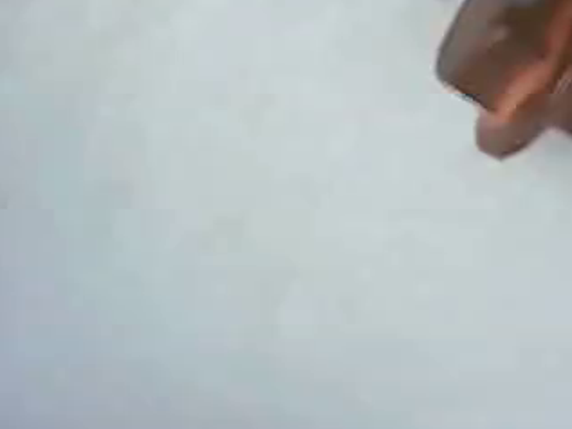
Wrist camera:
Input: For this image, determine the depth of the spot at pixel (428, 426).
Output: The depth is 17.7 cm.
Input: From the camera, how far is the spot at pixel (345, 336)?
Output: The depth is 18.4 cm.
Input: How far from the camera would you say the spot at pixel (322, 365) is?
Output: Approximately 18.1 cm.
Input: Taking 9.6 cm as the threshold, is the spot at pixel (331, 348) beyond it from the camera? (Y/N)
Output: Y
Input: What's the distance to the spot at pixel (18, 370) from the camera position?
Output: 17.7 cm.
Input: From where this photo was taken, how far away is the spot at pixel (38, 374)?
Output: The camera is 17.7 cm from the spot at pixel (38, 374).
